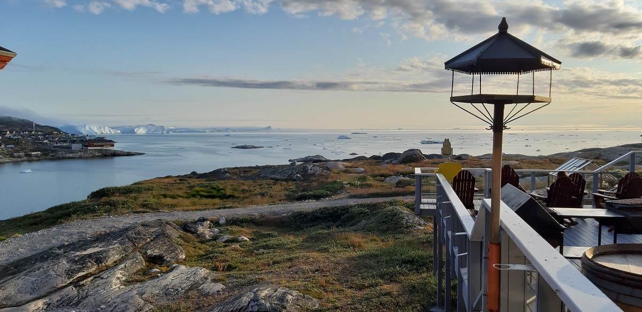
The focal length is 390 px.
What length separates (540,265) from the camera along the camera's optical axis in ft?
5.50

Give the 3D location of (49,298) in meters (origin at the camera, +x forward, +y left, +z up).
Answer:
(8.25, 5.77, -3.04)

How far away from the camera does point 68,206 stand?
2139 centimetres

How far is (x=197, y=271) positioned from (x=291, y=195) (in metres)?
15.4

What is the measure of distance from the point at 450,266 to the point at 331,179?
79.2 feet

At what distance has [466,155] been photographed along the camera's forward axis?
5166 centimetres

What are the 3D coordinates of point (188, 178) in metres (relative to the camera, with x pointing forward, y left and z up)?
(44.97, 15.35, -2.60)

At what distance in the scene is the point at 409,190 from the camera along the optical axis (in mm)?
21016

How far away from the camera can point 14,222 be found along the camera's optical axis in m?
21.2

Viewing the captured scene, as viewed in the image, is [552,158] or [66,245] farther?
[552,158]

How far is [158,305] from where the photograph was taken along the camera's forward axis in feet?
24.3

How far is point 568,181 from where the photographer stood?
259 inches

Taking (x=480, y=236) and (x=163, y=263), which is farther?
(x=163, y=263)

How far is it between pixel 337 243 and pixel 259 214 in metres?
6.56

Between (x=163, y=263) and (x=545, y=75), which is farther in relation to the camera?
(x=163, y=263)

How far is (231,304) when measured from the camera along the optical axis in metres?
6.79

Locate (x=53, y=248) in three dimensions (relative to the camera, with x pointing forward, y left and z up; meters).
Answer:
(11.39, 7.85, -2.72)

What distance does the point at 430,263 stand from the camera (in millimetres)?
8766

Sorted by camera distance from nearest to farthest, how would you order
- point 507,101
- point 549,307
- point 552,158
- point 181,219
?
point 549,307 → point 507,101 → point 181,219 → point 552,158

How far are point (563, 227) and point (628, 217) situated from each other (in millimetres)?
2030

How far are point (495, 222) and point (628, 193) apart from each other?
5.56 metres

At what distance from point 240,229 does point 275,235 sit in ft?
5.92

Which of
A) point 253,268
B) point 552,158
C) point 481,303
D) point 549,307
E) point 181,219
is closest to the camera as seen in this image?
point 549,307
